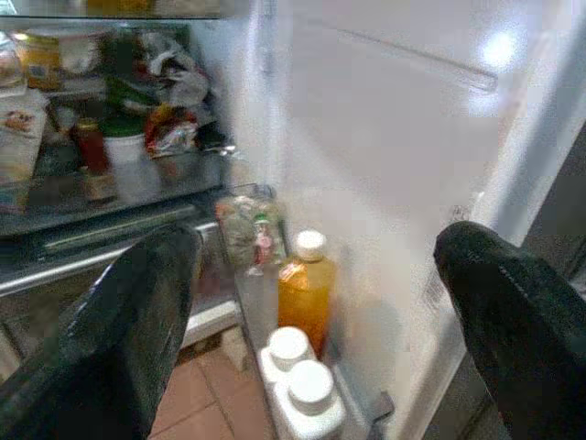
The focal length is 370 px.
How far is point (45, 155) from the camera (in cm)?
65.7
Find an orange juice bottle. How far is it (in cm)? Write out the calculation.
Location: (304, 289)
Opposite edges: (278, 291), (332, 294)
Apparent span = √((332 - 278)² + (294 - 291)²) = 54 px
Actual span ≈ 5.8 cm
Depth = focal length × actual span / apparent span = 370 × 5.8 / 54 = 39.7 cm
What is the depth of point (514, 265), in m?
0.072
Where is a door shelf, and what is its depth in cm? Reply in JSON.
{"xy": [352, 390], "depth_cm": 40.9}
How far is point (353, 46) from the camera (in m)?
0.351
